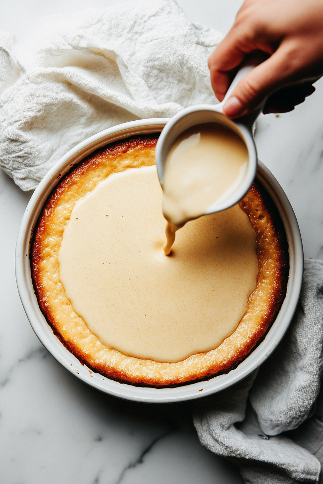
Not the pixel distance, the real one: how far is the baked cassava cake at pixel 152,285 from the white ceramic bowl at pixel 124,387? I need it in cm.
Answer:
Approximately 9.4cm
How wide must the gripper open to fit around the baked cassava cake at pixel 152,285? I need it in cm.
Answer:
Approximately 23.0cm
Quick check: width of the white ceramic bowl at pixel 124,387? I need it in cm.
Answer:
Approximately 25.5cm
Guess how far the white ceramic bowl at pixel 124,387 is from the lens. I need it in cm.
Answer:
Approximately 41.4cm
